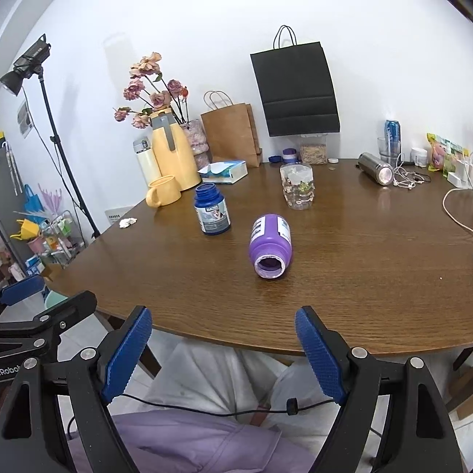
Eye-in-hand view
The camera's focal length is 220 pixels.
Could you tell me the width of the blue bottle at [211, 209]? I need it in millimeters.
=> Approx. 59 mm
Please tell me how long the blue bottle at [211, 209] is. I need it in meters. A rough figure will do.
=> Approx. 0.10 m
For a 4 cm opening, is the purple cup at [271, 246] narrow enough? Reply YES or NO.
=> NO
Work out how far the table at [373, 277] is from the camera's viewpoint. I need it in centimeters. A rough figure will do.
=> Approx. 26 cm
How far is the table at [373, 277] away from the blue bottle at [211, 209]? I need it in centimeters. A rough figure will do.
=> Approx. 30 cm
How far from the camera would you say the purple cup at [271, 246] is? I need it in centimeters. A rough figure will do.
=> Approx. 29 cm
